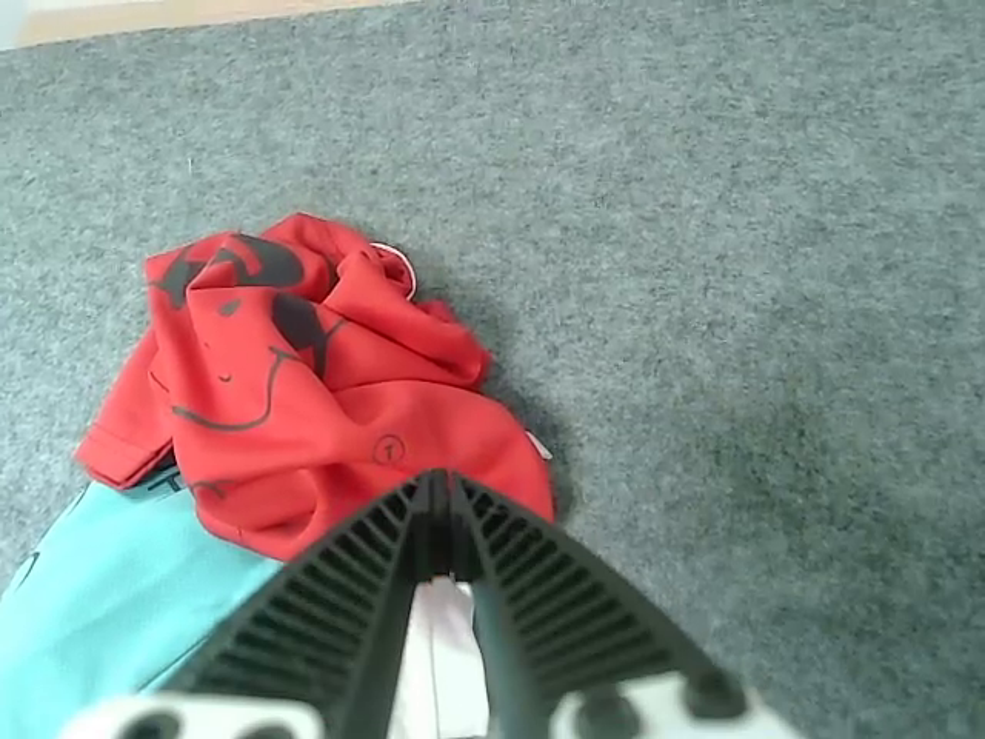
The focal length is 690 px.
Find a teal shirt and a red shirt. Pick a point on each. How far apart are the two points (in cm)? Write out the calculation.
Teal shirt: at (125, 585), depth ≈ 24.5 cm
Red shirt: at (302, 388), depth ≈ 22.9 cm
Gap across the image ≈ 9.6 cm
Depth gap = 24.5 − 22.9 = 1.6 cm
Distance = √(gap across the image² + depth gap²) = √(9.6² + 1.6²) = 9.7 cm
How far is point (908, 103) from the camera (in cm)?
33.6
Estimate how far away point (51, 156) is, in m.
0.426
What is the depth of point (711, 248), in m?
0.326
